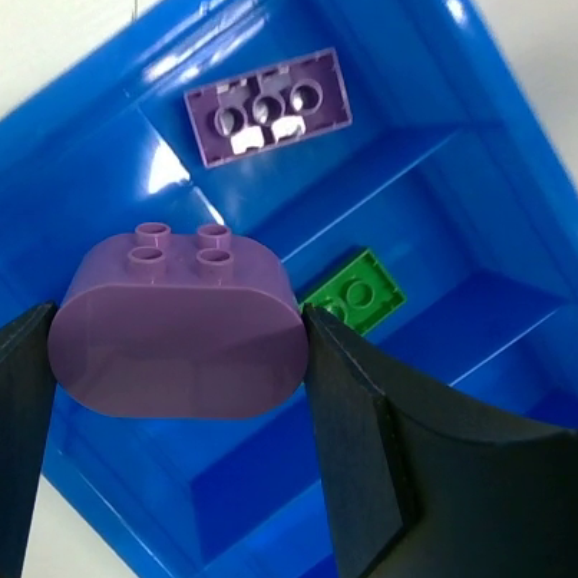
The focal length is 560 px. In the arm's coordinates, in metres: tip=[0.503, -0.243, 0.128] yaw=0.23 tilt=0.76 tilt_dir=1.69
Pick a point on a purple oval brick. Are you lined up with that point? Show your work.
Purple oval brick: pixel (174, 324)
Going straight down, the gripper lands at: (180, 316)
Gap right in the image ≈ -0.002 m
Gap up in the image ≈ 0.003 m
Image right, in the arm's axes = (cos(yaw), sin(yaw)) = (cos(0.23), sin(0.23)) = (0.974, 0.228)
Image up, in the arm's axes = (-sin(yaw), cos(yaw)) = (-0.228, 0.974)
Move = gap right × image right + gap up × image up = -0.002 × (0.974, 0.228) + 0.003 × (-0.228, 0.974) = (-0.003, 0.002) m
New position = tip + move = (0.503, -0.243) + (-0.003, 0.002) = (0.500, -0.241) m
Length of the move = √((-0.003)² + 0.002²) = 0.004 m
Lined up (within 0.02 m)? 0.004 < 0.02, so yes
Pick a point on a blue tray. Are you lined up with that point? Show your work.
Blue tray: pixel (445, 179)
Going straight down, the gripper lands at: (180, 316)
Gap right in the image ≈ 0.121 m
Gap up in the image ≈ 0.035 m
Image right, in the arm's axes = (cos(yaw), sin(yaw)) = (cos(0.23), sin(0.23)) = (0.974, 0.228)
Image up, in the arm's axes = (-sin(yaw), cos(yaw)) = (-0.228, 0.974)
Move = gap right × image right + gap up × image up = 0.121 × (0.974, 0.228) + 0.035 × (-0.228, 0.974) = (0.110, 0.062) m
New position = tip + move = (0.503, -0.243) + (0.110, 0.062) = (0.613, -0.181) m
Length of the move = √(0.110² + 0.062²) = 0.126 m
Lined up (within 0.02 m)? 0.126 ≥ 0.02, so no
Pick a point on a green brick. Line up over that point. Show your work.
Green brick: pixel (362, 294)
Going straight down, the gripper lands at: (180, 316)
Gap right in the image ≈ 0.089 m
Gap up in the image ≈ -0.018 m (as if seen from straight overhead; perspective puts the point's pixel above the landing spot)
Image right, in the arm's axes = (cos(yaw), sin(yaw)) = (cos(0.23), sin(0.23)) = (0.974, 0.228)
Image up, in the arm's axes = (-sin(yaw), cos(yaw)) = (-0.228, 0.974)
Move = gap right × image right + gap up × image up = 0.089 × (0.974, 0.228) + (-0.018) × (-0.228, 0.974) = (0.091, 0.003) m
New position = tip + move = (0.503, -0.243) + (0.091, 0.003) = (0.594, -0.240) m
Length of the move = √(0.091² + 0.003²) = 0.091 m
Lined up to begin with (within 0.02 m)? 0.091 ≥ 0.02, so no
